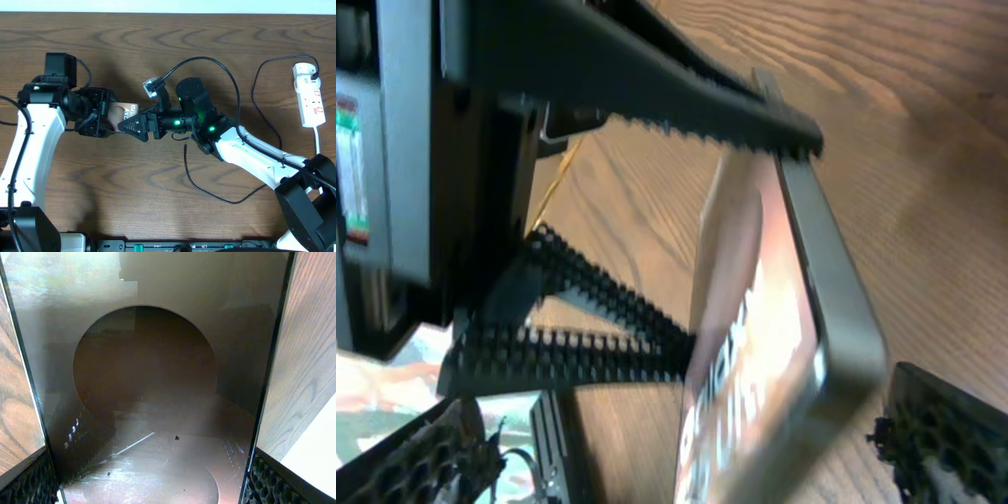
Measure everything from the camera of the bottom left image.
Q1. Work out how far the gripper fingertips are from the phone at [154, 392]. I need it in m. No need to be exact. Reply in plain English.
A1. Straight-line range from the fingertips to the phone at [154, 392]: 0.03 m.

